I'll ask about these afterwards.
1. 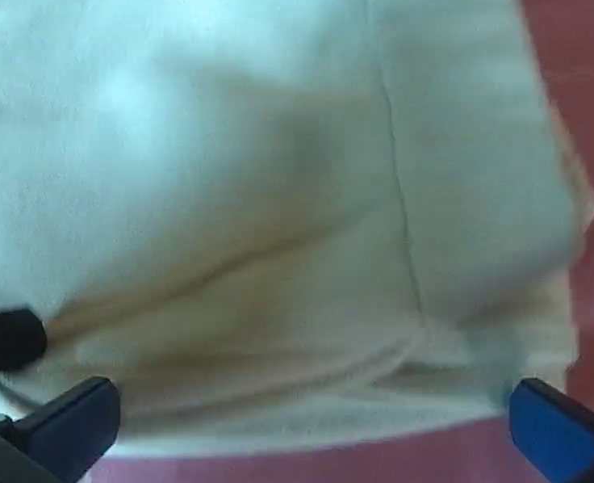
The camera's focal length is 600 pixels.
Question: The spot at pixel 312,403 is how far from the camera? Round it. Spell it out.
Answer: Five inches

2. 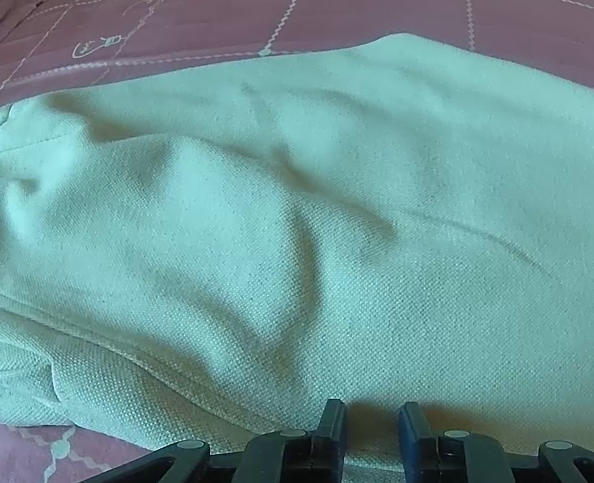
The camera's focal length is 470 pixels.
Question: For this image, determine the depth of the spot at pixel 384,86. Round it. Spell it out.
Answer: Ten inches

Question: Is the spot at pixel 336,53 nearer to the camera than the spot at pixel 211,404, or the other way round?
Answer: The spot at pixel 211,404

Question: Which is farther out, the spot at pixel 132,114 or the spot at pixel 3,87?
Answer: The spot at pixel 3,87

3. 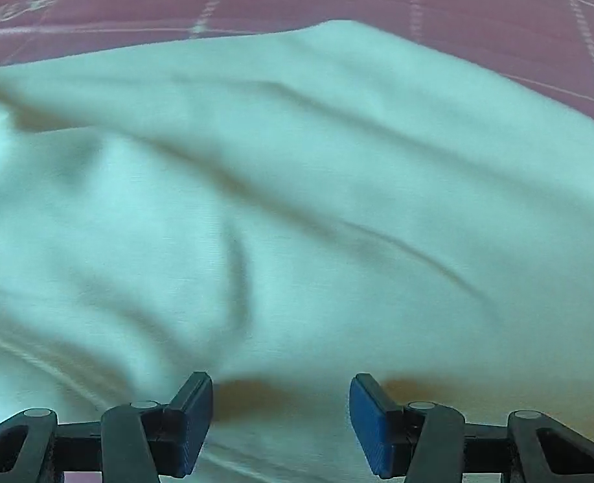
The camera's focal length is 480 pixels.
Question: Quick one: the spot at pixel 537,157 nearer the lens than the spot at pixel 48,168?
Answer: No

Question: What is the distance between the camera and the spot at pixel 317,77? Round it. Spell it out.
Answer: Ten inches

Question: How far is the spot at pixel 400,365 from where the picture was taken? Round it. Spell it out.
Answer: Seven inches

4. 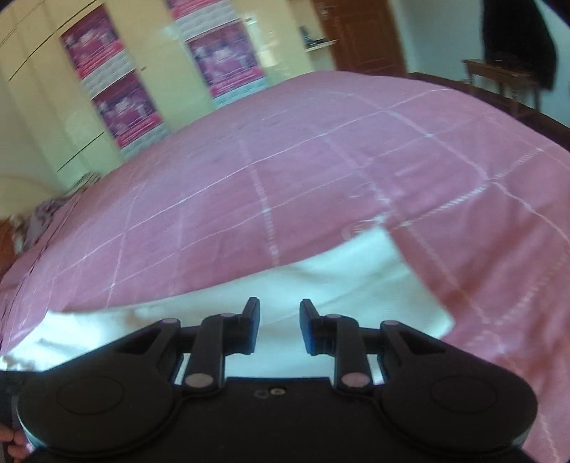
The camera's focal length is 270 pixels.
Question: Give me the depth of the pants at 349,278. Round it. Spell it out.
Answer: Nine inches

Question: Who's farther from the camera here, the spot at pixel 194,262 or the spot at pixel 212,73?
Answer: The spot at pixel 212,73

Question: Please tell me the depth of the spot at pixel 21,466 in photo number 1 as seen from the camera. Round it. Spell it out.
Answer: Three inches

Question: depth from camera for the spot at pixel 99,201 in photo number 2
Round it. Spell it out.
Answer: Eight inches

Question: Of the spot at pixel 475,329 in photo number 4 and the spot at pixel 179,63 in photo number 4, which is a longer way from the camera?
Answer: The spot at pixel 179,63 in photo number 4

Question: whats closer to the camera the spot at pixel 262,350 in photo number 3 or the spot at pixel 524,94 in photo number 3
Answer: The spot at pixel 262,350 in photo number 3

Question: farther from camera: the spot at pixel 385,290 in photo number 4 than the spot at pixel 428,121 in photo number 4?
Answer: No

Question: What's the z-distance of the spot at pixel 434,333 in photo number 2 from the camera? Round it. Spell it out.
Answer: Six inches

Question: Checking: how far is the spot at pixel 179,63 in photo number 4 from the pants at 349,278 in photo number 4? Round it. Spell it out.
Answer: Sixty-nine inches

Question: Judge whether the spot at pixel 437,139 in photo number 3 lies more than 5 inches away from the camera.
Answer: Yes

